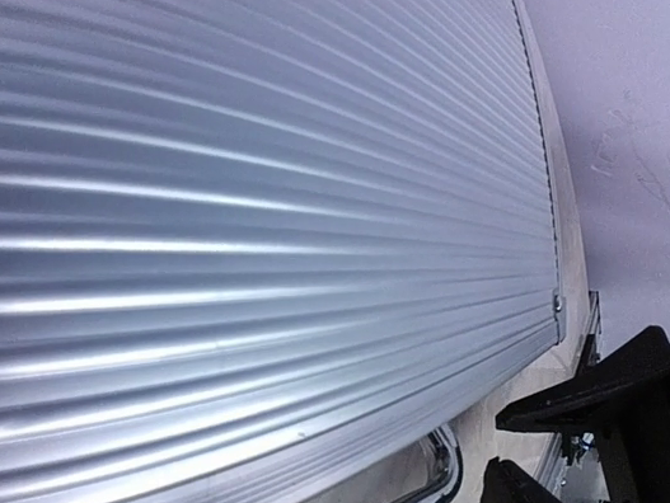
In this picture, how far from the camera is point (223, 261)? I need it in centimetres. roughly 8.0 centimetres
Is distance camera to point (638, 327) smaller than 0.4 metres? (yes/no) no
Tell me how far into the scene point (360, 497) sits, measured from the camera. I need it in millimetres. roughly 151 millimetres
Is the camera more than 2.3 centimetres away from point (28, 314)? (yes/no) yes
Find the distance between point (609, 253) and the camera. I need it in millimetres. roughly 604 millimetres
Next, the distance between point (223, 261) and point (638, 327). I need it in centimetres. roughly 75.3 centimetres
